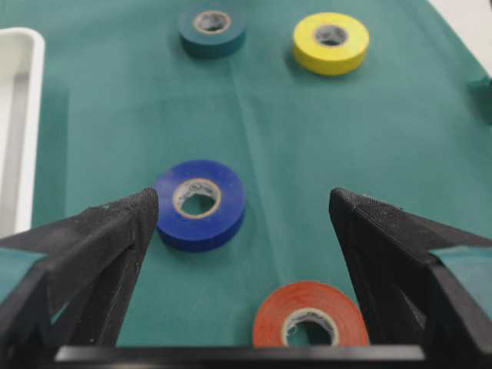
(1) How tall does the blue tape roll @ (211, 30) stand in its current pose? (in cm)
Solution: 1.8 centimetres.
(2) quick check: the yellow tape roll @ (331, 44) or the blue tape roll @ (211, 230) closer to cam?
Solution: The blue tape roll.
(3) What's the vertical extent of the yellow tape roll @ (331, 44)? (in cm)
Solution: 2.0 centimetres.
